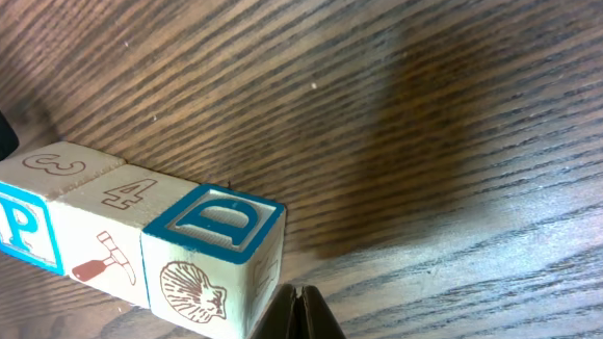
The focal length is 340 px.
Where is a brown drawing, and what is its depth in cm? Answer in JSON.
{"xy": [198, 297], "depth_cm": 8.9}
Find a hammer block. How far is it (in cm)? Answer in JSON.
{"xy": [109, 208], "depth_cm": 9.3}
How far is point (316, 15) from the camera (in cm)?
7.9
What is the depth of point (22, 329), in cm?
20.4
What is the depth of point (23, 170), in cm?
10.2
